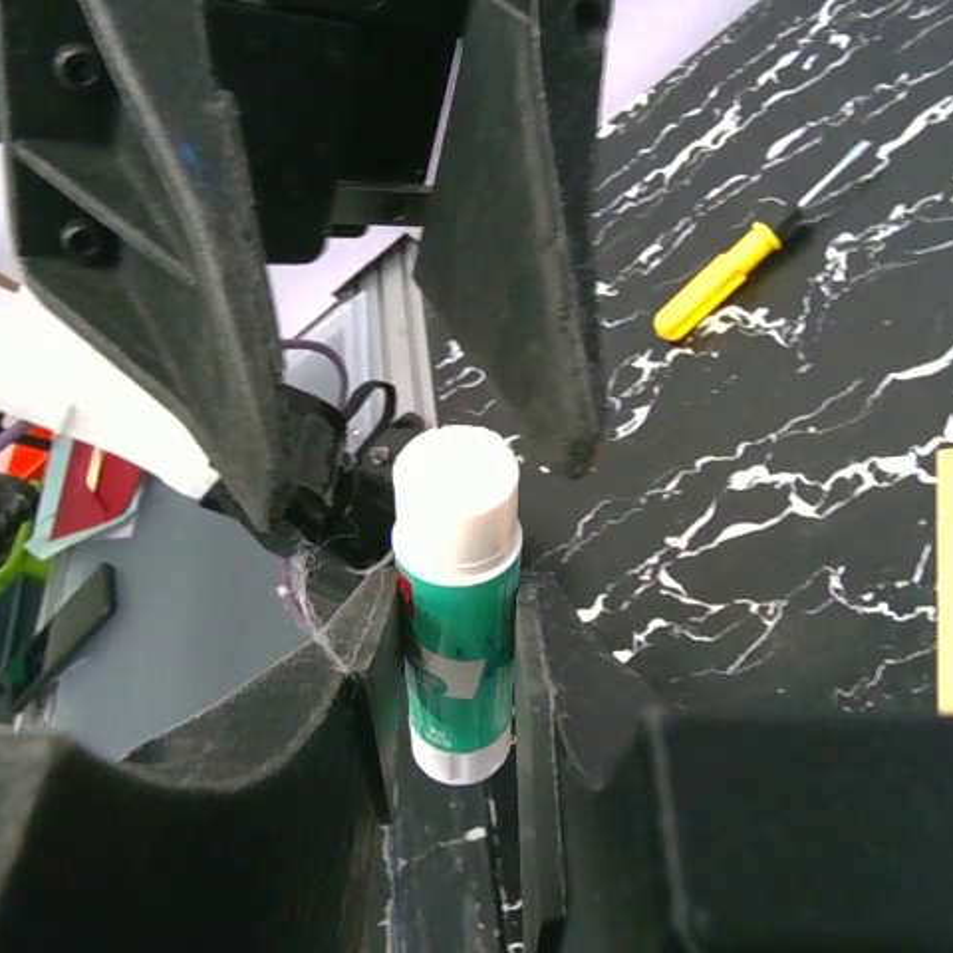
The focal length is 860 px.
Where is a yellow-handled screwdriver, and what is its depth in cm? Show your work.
Location: (705, 292)
Opposite edges: (660, 334), (868, 143)
Apparent size = √((868 - 660)² + (334 - 143)²) = 282 px
Physical size ≈ 15.4 cm
Depth = focal length × physical size / apparent size = 860 × 15.4 / 282 = 47.0 cm
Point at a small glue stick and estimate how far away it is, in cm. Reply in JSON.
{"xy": [453, 467], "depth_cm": 11.8}
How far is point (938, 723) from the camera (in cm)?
3.4
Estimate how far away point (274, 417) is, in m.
0.12
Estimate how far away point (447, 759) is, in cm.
15.2
